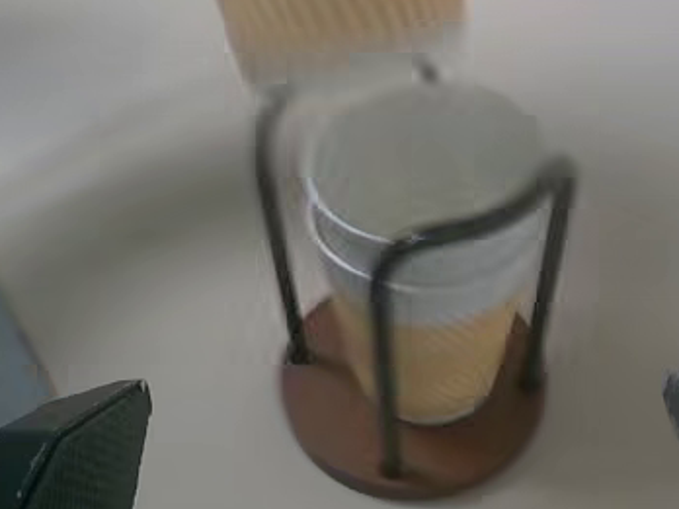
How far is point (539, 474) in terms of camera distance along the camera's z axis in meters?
0.274

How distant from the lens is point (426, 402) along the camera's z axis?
263 millimetres

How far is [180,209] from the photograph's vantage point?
1.260ft

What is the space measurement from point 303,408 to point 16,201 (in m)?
0.206

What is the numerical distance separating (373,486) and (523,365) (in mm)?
72

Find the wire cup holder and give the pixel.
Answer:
(412, 334)

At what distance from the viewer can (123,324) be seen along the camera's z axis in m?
0.337

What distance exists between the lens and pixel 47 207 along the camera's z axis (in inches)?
15.53

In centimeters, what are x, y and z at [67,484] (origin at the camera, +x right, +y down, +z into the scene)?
(-2.6, 2.2, 7.2)

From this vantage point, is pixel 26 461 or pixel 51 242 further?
pixel 51 242

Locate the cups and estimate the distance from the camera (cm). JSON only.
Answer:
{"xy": [432, 266], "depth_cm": 20.5}

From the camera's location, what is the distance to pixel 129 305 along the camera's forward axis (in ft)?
1.133

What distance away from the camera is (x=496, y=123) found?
0.742 feet

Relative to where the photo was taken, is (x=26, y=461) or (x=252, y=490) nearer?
(x=26, y=461)

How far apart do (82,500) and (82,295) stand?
0.291m

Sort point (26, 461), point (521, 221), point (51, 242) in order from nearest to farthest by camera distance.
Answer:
1. point (26, 461)
2. point (521, 221)
3. point (51, 242)

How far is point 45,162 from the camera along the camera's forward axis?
1.373 feet

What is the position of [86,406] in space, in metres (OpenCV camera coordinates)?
(-0.028, 0.017, 0.085)

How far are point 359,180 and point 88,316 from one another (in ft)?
0.574
